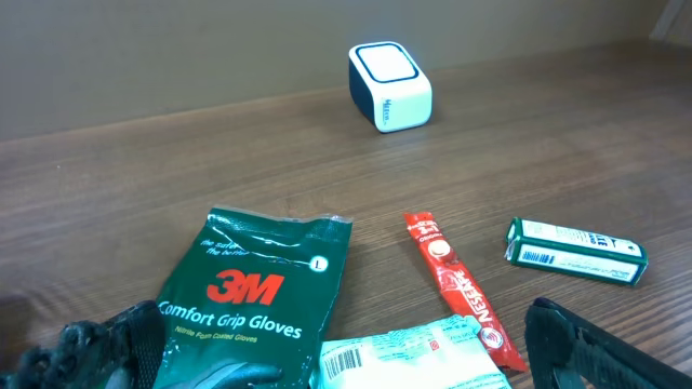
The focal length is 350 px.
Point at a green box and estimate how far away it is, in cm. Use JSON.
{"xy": [548, 247], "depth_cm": 28.1}
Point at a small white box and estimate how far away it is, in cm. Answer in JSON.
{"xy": [387, 80], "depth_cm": 46.7}
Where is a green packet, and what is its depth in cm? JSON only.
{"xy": [245, 300], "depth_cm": 25.3}
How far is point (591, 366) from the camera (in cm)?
6.8
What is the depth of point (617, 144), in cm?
45.6
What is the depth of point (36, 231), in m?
0.344
